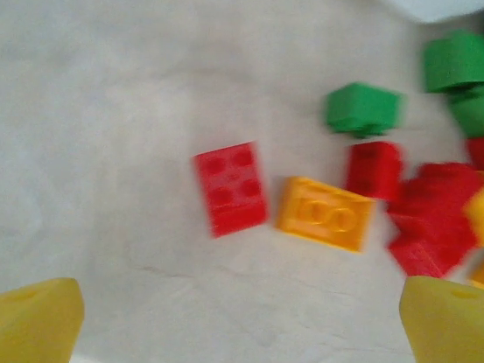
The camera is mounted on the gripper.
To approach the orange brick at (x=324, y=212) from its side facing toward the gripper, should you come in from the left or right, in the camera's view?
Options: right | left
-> left
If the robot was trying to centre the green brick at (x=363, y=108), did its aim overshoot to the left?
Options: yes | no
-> yes
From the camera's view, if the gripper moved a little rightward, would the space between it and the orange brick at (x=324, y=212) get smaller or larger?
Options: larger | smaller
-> smaller
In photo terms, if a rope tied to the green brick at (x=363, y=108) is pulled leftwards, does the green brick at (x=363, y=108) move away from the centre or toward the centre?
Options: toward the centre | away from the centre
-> toward the centre
